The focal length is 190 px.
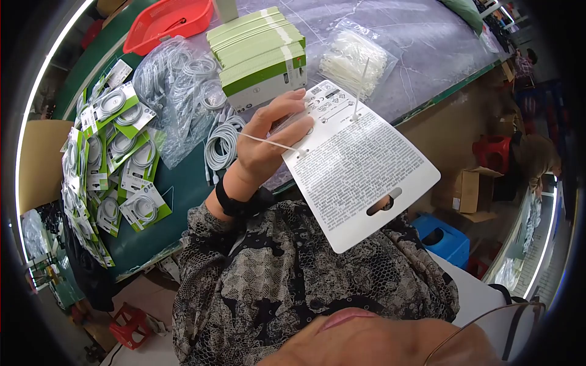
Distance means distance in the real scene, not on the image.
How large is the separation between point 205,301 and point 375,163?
0.25 metres

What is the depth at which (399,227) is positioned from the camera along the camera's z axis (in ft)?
1.07

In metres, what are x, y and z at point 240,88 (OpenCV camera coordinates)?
(-0.105, -0.186, 0.341)

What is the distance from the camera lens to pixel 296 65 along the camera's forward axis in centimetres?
34.3

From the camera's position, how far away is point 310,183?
0.16m

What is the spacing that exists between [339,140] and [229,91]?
27.8 cm

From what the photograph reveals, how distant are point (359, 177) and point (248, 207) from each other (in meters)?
0.29

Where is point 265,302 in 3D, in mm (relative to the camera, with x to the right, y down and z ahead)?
(-30, 141, 178)

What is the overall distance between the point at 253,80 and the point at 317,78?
16.7 centimetres

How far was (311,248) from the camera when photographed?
0.843 feet

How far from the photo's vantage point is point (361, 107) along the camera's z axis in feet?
0.56

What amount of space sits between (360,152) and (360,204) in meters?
0.04

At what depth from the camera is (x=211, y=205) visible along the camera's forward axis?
29.5 cm

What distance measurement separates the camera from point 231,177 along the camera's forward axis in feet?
0.90

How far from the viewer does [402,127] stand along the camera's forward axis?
1.45 m

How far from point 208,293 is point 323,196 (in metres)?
0.20

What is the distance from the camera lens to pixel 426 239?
91.9cm

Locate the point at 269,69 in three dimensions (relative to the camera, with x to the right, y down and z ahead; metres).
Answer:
(-0.043, -0.217, 0.325)
